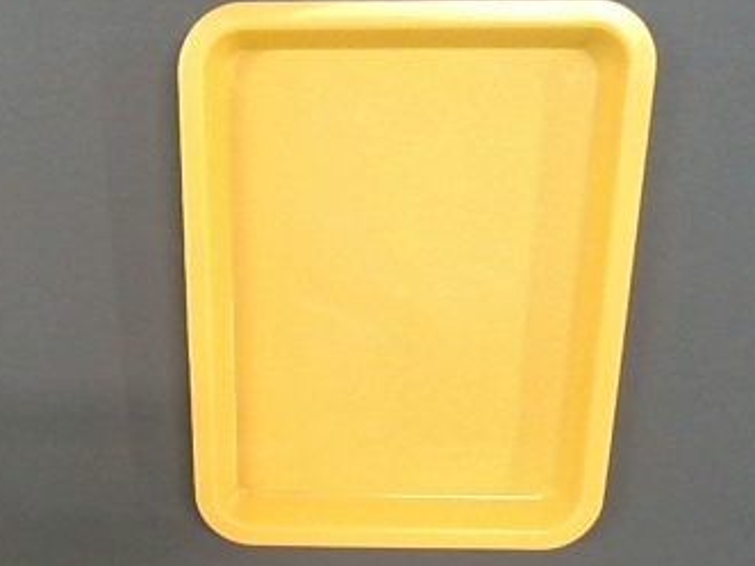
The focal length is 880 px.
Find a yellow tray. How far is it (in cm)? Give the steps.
Position in the image: (410, 173)
Opposite edges: (417, 3), (417, 546)
Size in the image = 546 - 3 = 543 px
Real size ≈ 33.2 cm
Depth = focal length · real size / size in the image = 880 · 33.2 / 543 = 53.8 cm
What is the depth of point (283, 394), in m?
0.585
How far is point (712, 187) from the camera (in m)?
0.528
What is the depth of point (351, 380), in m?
0.579
